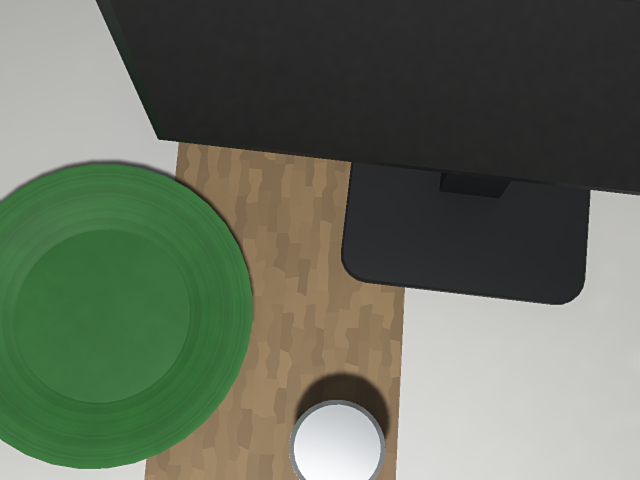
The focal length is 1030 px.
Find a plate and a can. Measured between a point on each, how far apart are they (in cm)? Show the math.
Plate: pixel (115, 315), depth ≈ 91.1 cm
Can: pixel (337, 443), depth ≈ 78.4 cm
Difference in the image plane ≈ 21.4 cm
Depth difference = 91.1 − 78.4 = 12.7 cm
Total distance = √(difference in the image plane² + depth difference²) = √(21.4² + 12.7²) = 24.9 cm
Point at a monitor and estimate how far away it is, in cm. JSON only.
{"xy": [416, 111], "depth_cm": 71.6}
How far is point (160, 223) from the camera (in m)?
0.93
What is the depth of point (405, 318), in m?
0.92
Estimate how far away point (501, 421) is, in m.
0.90
